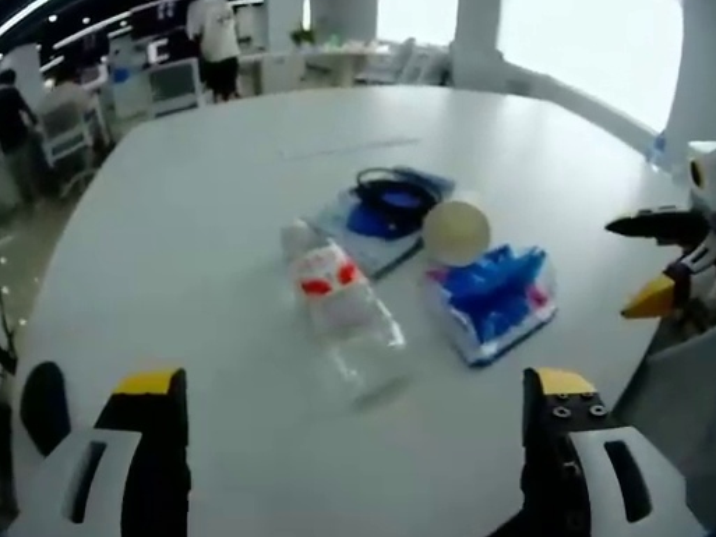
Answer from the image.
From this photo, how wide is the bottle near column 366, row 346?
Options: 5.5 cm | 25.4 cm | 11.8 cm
5.5 cm
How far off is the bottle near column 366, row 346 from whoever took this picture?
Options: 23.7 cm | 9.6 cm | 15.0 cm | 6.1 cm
23.7 cm
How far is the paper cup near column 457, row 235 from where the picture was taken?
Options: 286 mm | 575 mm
286 mm
